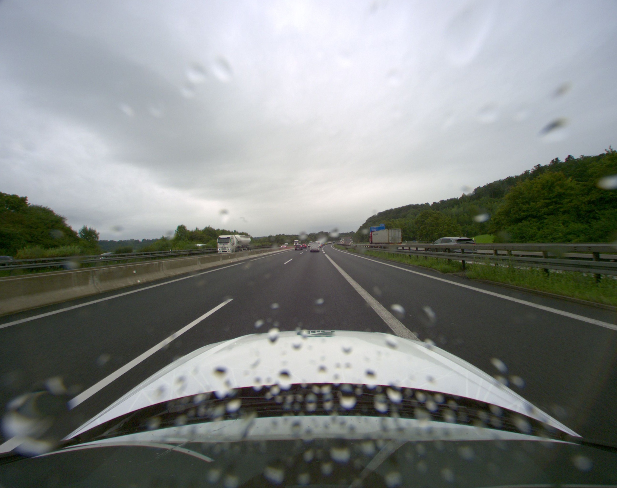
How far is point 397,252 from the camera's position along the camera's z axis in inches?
782

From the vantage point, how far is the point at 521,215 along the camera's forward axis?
28.9 metres

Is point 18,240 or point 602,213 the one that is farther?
point 18,240

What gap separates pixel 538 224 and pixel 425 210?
3620 cm

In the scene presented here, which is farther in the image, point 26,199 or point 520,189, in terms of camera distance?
point 26,199

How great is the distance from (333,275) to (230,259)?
12.0 m

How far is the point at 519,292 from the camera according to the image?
6.63 meters

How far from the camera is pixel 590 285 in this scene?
5.98 m

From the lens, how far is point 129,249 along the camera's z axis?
29725 millimetres

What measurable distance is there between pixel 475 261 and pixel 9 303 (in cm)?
1454

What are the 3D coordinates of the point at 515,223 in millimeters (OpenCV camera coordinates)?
(27881, -2547, 31803)

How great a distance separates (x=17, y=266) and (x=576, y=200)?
160 feet

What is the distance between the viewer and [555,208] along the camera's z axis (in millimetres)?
25766

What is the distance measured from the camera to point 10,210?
1641 inches

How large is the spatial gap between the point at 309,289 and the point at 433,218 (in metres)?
55.6

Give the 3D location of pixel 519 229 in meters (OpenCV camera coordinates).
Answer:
(24.85, -1.58, 27.73)

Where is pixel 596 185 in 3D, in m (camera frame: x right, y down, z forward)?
(26.76, -5.31, 21.77)

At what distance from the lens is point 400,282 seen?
350 inches

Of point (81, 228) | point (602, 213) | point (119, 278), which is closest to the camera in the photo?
point (119, 278)

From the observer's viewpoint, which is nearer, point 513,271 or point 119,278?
point 513,271

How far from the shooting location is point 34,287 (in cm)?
610

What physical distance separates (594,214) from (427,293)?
85.7ft

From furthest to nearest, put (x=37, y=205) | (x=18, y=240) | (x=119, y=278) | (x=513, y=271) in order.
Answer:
(x=37, y=205)
(x=18, y=240)
(x=119, y=278)
(x=513, y=271)
